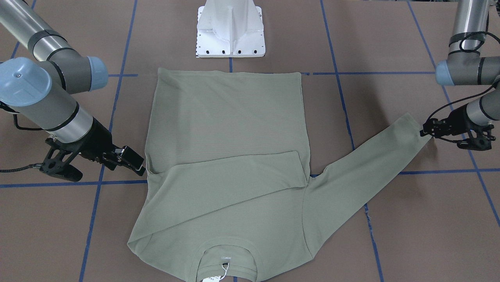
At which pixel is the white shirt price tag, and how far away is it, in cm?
(213, 278), 71.6 cm
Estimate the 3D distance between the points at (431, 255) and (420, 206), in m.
0.14
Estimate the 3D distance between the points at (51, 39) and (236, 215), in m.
0.62
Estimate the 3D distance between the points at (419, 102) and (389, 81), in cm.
13.0
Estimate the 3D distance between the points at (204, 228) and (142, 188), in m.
0.23
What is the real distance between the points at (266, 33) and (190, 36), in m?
0.30
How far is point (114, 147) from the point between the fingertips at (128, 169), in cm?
10.9
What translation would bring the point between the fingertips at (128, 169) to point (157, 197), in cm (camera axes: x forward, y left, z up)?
10.7, -3.6, -9.2
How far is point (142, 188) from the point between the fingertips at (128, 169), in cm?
15.6
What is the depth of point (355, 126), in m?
0.93
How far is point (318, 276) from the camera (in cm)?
72.9
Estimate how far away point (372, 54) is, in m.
1.07
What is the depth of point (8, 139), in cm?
85.2
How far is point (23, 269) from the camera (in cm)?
70.4
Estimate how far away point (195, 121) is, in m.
0.91
